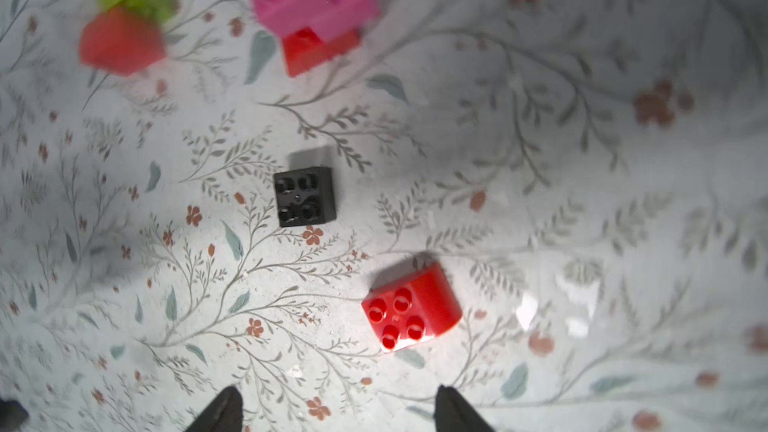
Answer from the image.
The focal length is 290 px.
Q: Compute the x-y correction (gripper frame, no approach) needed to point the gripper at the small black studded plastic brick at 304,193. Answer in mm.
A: 24 mm left, 32 mm up.
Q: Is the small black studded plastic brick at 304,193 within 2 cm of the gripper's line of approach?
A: No.
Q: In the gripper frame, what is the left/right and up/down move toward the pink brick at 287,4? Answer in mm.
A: 27 mm left, 118 mm up.
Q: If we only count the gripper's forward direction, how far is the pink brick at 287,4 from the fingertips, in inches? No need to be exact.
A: 4 in.
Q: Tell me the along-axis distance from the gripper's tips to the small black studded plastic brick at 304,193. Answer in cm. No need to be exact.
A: 11 cm.
